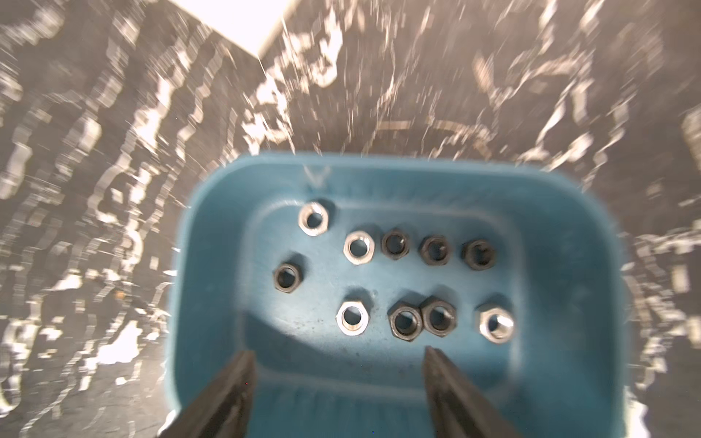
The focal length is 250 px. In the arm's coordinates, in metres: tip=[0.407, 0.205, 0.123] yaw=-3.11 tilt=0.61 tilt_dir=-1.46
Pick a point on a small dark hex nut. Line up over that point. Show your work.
Small dark hex nut: at (432, 303)
Going straight down, the gripper lands at: (348, 310)
Offset right in the picture: about 0.063 m
Offset up in the picture: about 0.007 m
Picture right, in the arm's axes = (cos(yaw), sin(yaw)) = (cos(-3.11), sin(-3.11)) = (-1.000, -0.032)
Picture up, in the arm's axes = (-sin(yaw), cos(yaw)) = (0.032, -1.000)
Move = offset right * picture right + offset up * picture up = 0.063 * (-1.000, -0.032) + 0.007 * (0.032, -1.000) = (-0.063, -0.009) m
Goal = tip + move = (0.407, 0.205) + (-0.063, -0.009) = (0.344, 0.196) m
Distance to move = sqrt((-0.063)^2 + (-0.009)^2) = 0.064 m
Lined up to begin with (within 0.02 m)? 0.064 >= 0.02, so no
